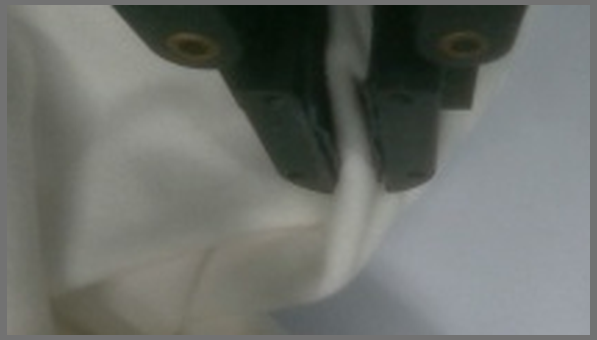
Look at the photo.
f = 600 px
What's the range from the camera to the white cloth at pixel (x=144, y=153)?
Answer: 11.4 centimetres or so.
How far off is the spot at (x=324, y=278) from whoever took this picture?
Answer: Its depth is about 10.5 centimetres.
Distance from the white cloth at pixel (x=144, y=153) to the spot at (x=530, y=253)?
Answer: Looks like 7.7 centimetres.
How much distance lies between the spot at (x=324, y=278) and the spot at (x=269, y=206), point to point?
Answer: Roughly 1.7 centimetres.
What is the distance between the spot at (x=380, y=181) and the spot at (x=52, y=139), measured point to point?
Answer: approx 5.9 centimetres
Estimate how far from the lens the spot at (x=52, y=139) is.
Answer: Estimated at 11.7 centimetres.
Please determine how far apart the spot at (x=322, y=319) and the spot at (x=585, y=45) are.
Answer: It comes to 7.2 centimetres.
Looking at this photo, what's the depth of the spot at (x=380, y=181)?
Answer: About 10.1 centimetres.
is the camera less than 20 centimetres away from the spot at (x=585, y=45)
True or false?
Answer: True.
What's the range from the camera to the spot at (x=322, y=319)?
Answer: That's 11.3 centimetres.
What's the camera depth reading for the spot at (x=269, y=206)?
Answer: Depth: 11.1 centimetres.
